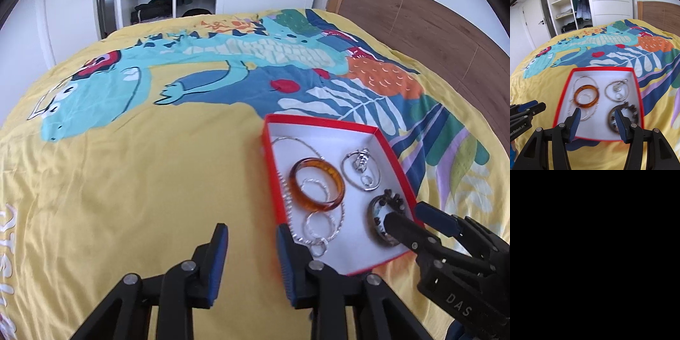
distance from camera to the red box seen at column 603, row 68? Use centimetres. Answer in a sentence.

It's roughly 25.3 cm from the lens.

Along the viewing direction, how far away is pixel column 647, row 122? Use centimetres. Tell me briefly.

About 15.1 cm.

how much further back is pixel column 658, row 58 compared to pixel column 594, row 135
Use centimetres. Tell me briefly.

By about 10.3 cm.

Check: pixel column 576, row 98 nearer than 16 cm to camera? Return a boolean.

false

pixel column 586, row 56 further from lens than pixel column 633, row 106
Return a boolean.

true

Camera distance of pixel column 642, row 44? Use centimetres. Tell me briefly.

Around 37.4 cm.

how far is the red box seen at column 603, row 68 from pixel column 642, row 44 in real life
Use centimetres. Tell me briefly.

Close to 33.6 cm.

